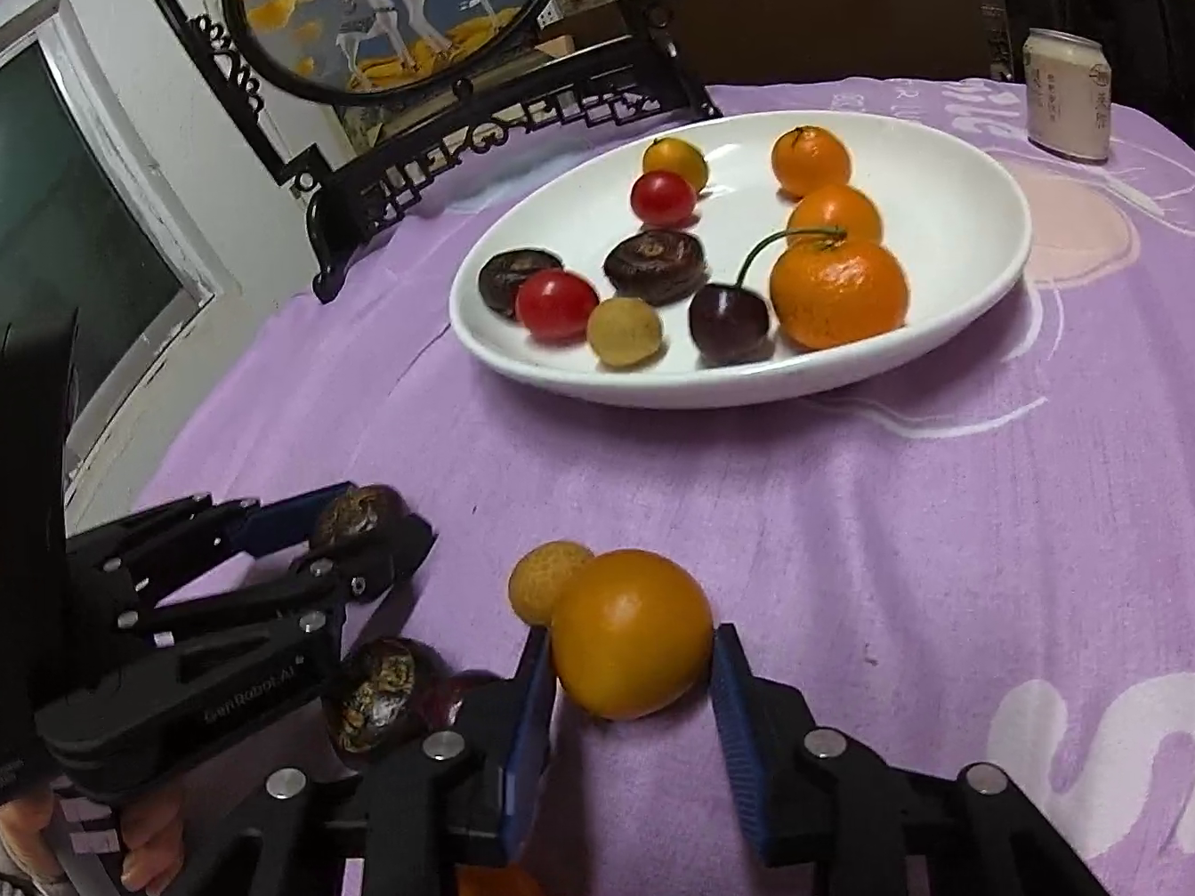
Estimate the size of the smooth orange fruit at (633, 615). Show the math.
Physical size ≈ 3.7 cm
Edges: (633, 550), (633, 719)
Size in the image = 719 - 550 = 169 px
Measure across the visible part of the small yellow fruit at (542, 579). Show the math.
Physical size ≈ 2.4 cm
Edges: (517, 617), (568, 541)
Size in the image = √((568 - 517)² + (617 - 541)²) = 92 px
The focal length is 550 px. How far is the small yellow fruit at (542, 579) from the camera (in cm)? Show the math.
Distance from the camera = focal length · physical size / size in the image = 550 · 2.4 / 92 = 14.3 cm
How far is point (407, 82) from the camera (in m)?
0.335
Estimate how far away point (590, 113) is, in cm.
39.5
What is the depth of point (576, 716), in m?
0.131
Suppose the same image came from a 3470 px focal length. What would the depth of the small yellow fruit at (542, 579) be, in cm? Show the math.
Distance from the camera = focal length · physical size / size in the image = 3470 · 2.4 / 92 = 90.5 cm
